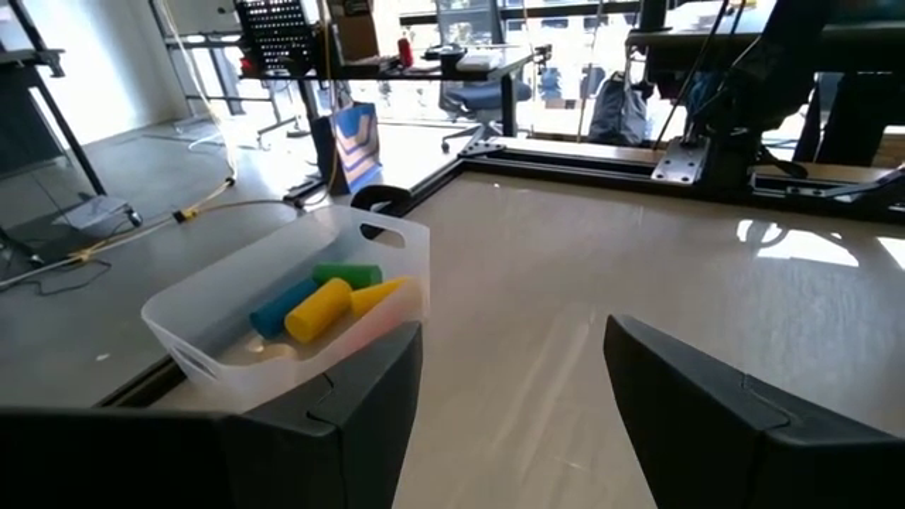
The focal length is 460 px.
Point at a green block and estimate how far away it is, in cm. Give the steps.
Location: (362, 276)
Opposite edges: (313, 274), (380, 277)
Size in pixels = sqrt((380 - 313)^2 + (277 - 274)^2) = 67 px
True size: about 6.5 cm
Depth = focal length * true size / size in pixels = 460 * 6.5 / 67 = 44.6 cm
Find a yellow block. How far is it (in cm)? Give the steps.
Location: (316, 313)
Opposite edges: (291, 335), (348, 284)
Size in pixels = sqrt((348 - 291)^2 + (335 - 284)^2) = 76 px
True size: about 6.4 cm
Depth = focal length * true size / size in pixels = 460 * 6.4 / 76 = 38.7 cm
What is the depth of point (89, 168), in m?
2.77
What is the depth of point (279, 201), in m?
2.91
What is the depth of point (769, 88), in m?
0.47
